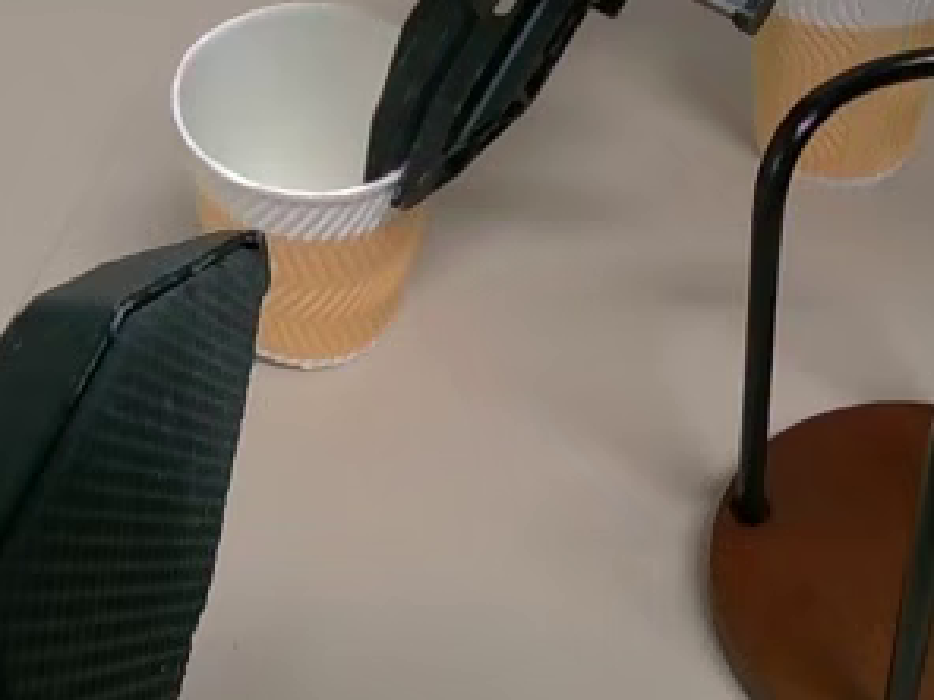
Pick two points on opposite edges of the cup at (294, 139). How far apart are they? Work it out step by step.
True size ~ 10.6 cm
Opposite edges: (272, 8), (332, 362)
Size in pixels = sqrt((332 - 272)**2 + (362 - 8)**2) = 359 px
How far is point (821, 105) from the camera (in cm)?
25.0
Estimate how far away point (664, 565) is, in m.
0.304
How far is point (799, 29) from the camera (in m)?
0.414
